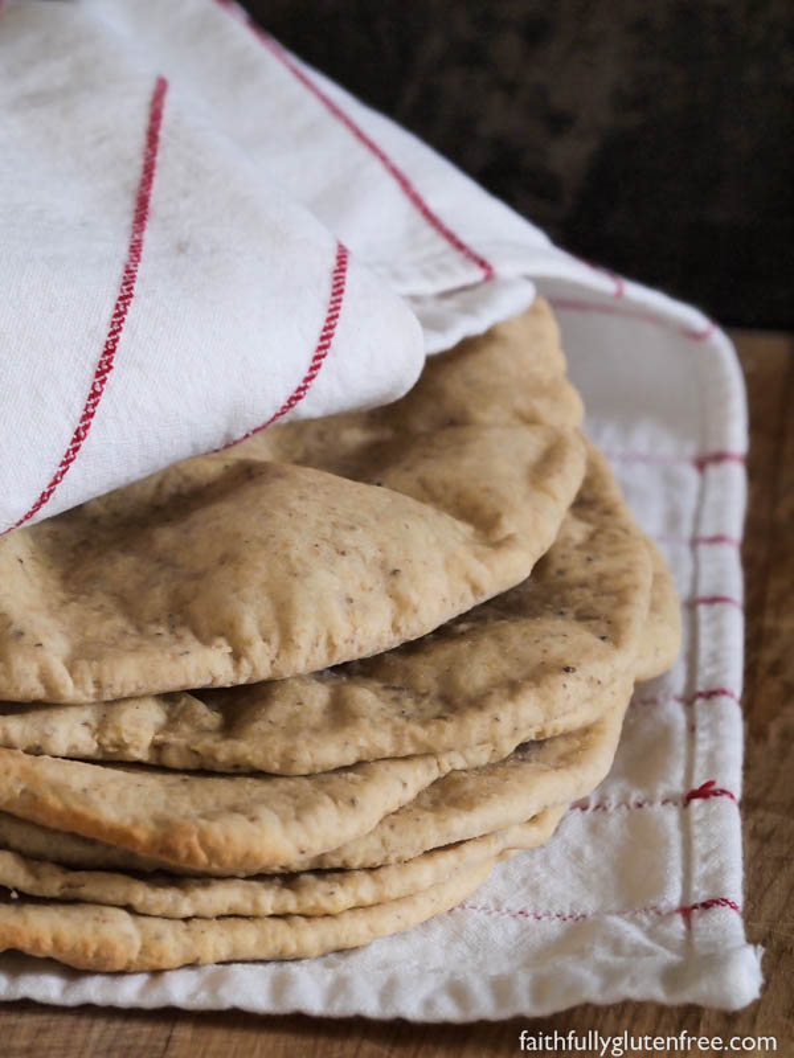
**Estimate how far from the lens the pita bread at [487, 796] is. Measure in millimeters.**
About 455 mm

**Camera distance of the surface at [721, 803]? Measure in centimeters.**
About 50.1 cm

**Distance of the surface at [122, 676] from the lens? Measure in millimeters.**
About 438 mm

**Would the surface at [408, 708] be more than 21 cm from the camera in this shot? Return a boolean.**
True

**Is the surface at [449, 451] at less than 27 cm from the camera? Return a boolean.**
False

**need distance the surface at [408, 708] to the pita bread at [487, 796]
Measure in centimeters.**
About 2.5 cm

